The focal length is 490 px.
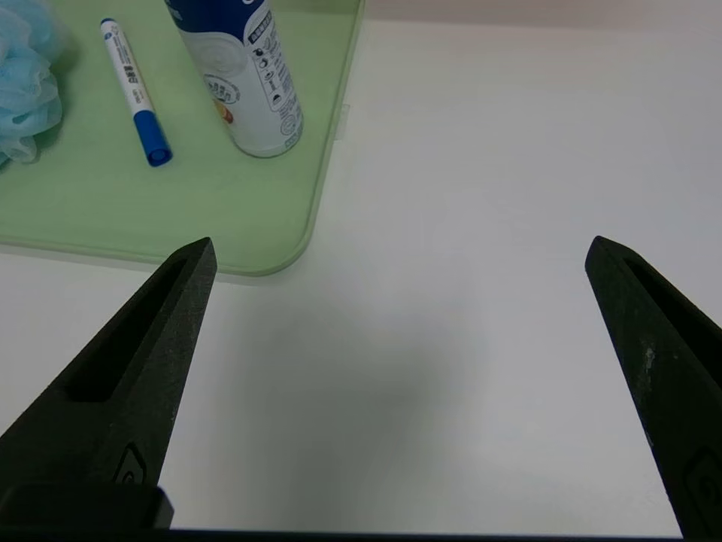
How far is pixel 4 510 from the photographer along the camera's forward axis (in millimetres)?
53

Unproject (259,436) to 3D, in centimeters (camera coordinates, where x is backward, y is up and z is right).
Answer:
(-25.9, -8.8, -5.4)

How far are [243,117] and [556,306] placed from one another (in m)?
0.210

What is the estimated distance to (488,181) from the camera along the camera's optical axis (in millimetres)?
308

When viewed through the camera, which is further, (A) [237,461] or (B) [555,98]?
(B) [555,98]

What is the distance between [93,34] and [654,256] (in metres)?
0.439

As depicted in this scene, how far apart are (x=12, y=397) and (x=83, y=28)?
0.295 m

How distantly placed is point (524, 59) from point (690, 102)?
4.34 inches

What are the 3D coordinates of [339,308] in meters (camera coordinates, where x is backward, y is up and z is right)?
(-0.283, -0.022, -0.012)

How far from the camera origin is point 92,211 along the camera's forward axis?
322 mm

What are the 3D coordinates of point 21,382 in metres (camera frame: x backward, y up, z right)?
(-0.282, -0.065, -0.199)

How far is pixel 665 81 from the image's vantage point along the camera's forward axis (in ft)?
1.074

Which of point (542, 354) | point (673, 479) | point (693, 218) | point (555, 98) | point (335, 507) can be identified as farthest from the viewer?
point (555, 98)

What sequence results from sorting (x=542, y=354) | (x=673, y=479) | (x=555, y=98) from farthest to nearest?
(x=555, y=98) → (x=542, y=354) → (x=673, y=479)

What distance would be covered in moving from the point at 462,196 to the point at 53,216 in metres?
0.270

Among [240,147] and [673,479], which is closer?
[673,479]

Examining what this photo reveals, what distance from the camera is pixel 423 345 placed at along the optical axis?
0.270 m

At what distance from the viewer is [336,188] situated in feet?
1.033

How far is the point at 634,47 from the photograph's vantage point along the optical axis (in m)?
0.341

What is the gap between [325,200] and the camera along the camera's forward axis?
313 millimetres

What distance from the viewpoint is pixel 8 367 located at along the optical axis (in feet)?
0.938

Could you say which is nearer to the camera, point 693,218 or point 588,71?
point 693,218

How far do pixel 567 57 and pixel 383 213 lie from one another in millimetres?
177
